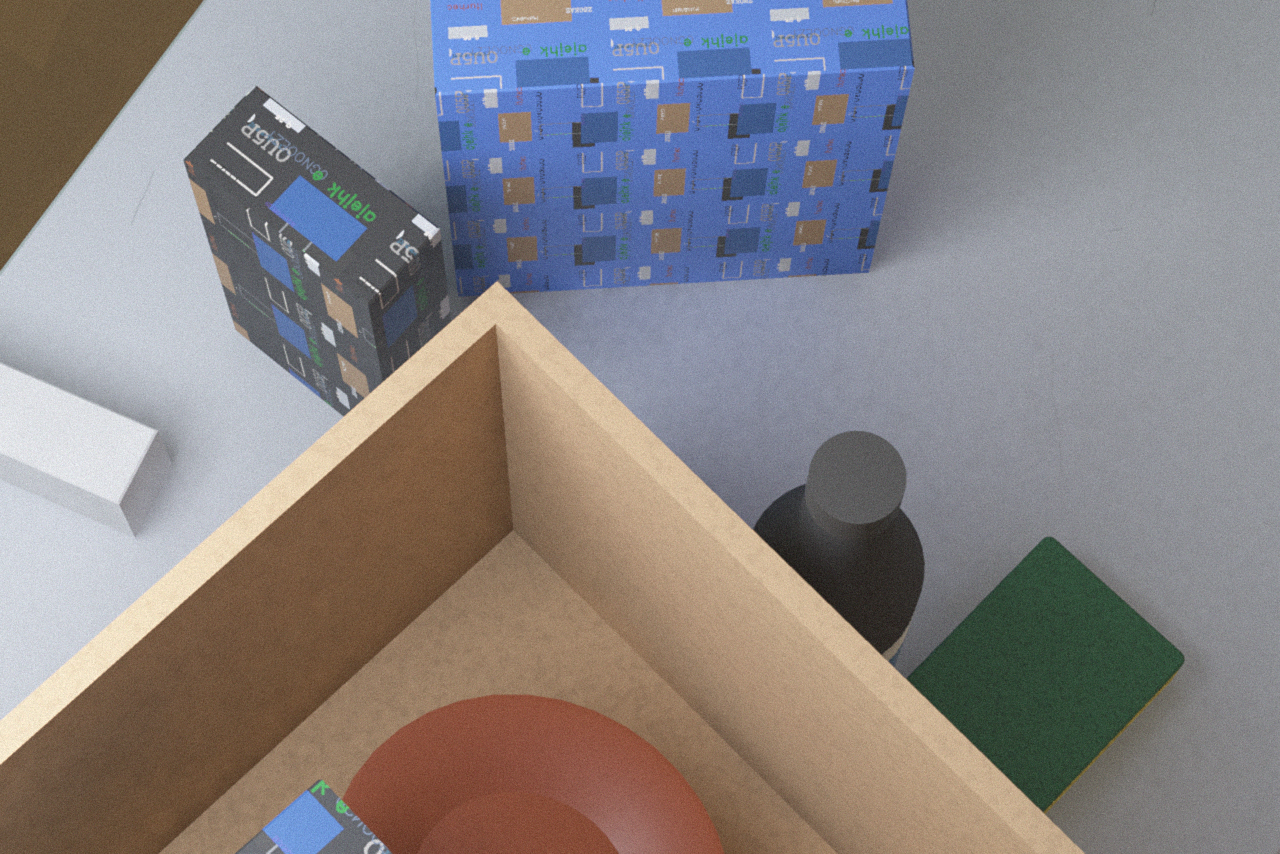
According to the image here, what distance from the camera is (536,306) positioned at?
119.9cm

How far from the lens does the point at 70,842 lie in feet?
3.370

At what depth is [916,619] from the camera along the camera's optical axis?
3.804 ft

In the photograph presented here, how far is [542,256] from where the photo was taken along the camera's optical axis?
116.6 cm

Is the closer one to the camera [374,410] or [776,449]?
[374,410]

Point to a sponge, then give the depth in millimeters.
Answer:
(1047, 672), 1126 millimeters

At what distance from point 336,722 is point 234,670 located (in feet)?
0.399

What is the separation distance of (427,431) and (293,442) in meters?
0.200

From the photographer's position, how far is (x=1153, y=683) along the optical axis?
1.125m

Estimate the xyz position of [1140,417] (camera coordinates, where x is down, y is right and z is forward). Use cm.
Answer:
(-0.4, 19.4, 118.7)

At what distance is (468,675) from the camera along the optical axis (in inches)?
45.15

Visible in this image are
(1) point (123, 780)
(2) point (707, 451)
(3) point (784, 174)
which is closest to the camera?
(1) point (123, 780)

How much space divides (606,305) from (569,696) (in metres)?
0.159

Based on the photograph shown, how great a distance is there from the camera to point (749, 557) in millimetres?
937

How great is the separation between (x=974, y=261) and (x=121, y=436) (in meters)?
0.339

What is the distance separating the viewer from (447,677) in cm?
114.6

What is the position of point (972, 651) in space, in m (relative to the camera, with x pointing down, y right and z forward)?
(0.083, 0.122, 1.128)
